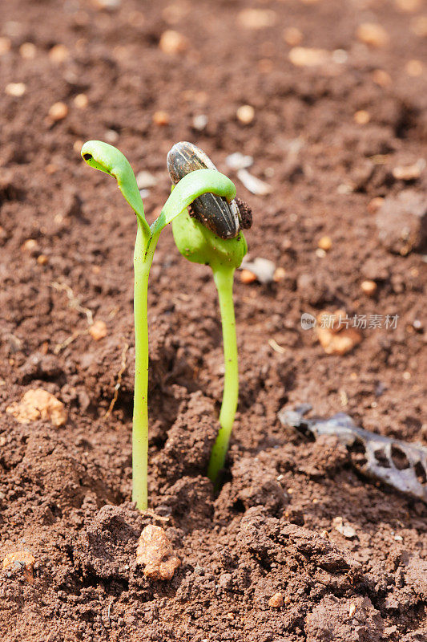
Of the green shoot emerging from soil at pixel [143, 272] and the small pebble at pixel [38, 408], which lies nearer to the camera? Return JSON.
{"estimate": "green shoot emerging from soil"}
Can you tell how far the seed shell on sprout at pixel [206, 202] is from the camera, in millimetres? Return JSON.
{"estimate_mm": 124}
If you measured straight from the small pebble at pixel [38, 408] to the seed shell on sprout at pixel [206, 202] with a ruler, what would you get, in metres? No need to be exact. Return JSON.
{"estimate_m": 0.04}
